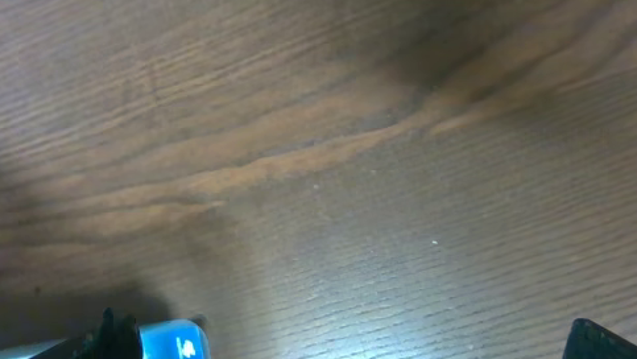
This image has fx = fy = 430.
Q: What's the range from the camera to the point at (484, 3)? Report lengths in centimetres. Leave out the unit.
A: 24.8
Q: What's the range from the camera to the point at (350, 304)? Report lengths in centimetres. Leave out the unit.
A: 26.0
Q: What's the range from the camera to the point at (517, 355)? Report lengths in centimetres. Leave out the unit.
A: 23.1
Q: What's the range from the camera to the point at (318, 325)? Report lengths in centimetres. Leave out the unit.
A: 26.5
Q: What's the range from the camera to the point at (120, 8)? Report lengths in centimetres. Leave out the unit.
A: 31.9
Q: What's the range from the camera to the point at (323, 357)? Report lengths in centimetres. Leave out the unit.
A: 26.2
